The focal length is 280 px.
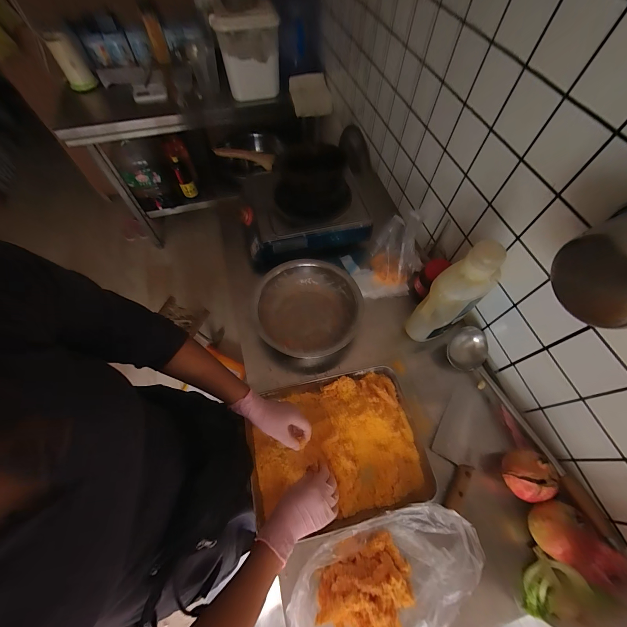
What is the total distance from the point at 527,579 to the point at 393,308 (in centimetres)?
60.5

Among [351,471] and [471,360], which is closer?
[351,471]

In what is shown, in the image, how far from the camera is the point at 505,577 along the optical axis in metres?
0.539

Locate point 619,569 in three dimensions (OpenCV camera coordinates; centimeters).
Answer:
(53.2, 44.6, 48.2)

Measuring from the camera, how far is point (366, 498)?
1.833 ft

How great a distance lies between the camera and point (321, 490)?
1.592 ft

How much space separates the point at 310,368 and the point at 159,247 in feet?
5.320

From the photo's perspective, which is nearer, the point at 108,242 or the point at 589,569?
the point at 589,569

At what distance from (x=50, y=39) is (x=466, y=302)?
1710mm

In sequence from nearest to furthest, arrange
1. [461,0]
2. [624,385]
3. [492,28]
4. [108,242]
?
[624,385]
[492,28]
[461,0]
[108,242]

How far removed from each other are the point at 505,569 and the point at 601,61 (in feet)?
2.853

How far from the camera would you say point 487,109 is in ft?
1.995

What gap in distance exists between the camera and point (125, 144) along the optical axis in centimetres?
136.6

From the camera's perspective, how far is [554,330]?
52.4cm

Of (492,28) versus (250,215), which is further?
(250,215)

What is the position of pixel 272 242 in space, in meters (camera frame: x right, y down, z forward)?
(-0.113, -0.195, 0.763)

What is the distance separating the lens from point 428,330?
0.667 metres

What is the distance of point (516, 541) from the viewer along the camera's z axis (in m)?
0.561

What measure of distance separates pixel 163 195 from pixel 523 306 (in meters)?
1.743

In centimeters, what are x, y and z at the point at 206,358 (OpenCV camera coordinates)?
(-18.5, 7.9, 48.0)

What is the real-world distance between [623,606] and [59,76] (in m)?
2.315

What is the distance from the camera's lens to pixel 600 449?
49.3 centimetres

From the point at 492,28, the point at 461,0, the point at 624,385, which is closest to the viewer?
the point at 624,385
